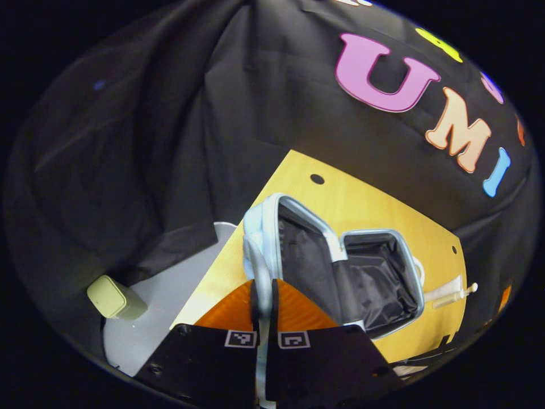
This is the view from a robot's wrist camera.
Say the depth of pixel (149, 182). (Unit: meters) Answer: Approximately 0.53 m.
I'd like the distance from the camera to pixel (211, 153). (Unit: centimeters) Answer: Approximately 73 cm.
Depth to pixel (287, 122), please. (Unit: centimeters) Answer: Approximately 62 cm.
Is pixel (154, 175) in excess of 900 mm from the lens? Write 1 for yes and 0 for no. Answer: 0
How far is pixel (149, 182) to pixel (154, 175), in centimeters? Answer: Approximately 4 cm.
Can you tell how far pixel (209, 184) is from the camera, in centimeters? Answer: Approximately 86 cm.
